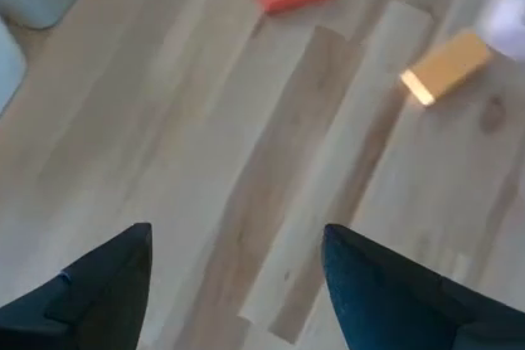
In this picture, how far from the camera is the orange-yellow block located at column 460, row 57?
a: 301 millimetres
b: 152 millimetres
a
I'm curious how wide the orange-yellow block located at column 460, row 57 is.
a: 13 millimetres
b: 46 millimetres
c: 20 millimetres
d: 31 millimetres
d
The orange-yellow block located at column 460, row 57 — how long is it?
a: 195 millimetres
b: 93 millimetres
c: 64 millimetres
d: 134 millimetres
c
